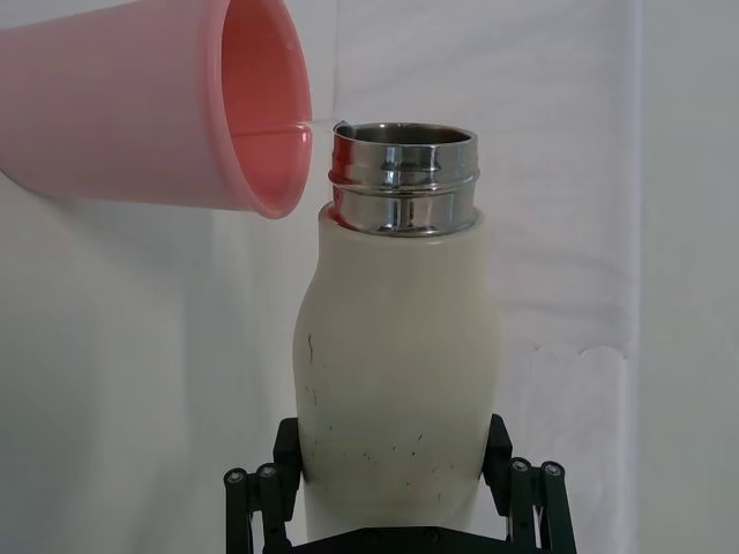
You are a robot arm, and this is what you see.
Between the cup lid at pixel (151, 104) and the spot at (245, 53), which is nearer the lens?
cup lid at pixel (151, 104)

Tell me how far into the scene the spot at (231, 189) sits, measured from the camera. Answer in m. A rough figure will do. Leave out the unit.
0.12

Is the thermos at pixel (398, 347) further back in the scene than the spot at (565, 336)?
No.

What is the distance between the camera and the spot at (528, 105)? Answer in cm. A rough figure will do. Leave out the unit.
43

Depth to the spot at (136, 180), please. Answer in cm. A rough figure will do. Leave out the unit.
13

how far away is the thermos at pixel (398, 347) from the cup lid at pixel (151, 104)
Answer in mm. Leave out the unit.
87

